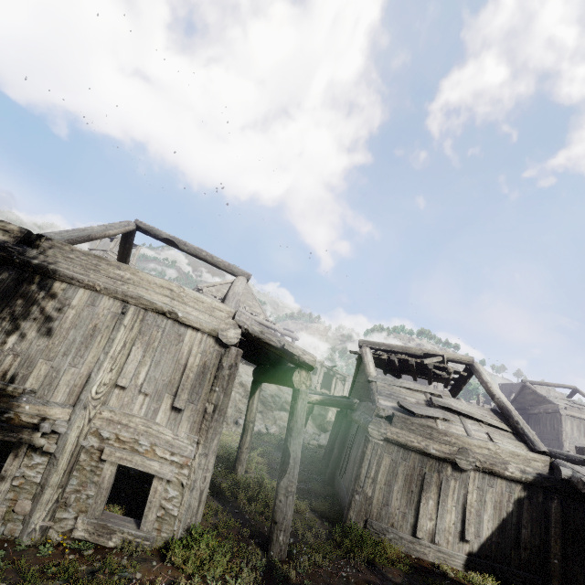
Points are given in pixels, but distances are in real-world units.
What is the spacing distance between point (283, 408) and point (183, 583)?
22150 millimetres

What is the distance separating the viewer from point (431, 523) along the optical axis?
7945mm

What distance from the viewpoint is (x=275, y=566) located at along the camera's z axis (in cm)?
562

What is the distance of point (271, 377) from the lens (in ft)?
30.1

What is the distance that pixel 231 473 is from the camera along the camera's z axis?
408 inches

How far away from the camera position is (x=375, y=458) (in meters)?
8.38

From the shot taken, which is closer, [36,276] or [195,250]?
[36,276]

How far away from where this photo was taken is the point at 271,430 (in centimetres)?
2138

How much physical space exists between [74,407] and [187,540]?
3314 millimetres

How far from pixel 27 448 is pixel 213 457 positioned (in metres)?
3.28

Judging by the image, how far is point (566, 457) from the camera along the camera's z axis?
10383 mm

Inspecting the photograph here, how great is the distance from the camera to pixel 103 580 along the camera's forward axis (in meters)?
4.32

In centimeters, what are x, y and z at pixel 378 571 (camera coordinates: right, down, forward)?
(193, 623, 653)

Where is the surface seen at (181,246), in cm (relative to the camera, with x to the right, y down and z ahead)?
(-450, -187, 1186)

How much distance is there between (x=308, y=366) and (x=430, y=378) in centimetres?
956

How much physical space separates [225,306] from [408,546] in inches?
314

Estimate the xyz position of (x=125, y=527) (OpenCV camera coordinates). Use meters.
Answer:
(-3.07, 4.33, 5.38)

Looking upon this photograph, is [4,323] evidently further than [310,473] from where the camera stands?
No

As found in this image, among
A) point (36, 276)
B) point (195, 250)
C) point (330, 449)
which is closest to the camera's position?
point (36, 276)

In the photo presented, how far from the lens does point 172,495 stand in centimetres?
579

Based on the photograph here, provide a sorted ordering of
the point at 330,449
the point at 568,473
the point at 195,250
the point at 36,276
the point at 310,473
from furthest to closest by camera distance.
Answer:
the point at 330,449 > the point at 310,473 > the point at 195,250 > the point at 568,473 > the point at 36,276

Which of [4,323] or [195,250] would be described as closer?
[4,323]

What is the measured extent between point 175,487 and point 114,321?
143 inches
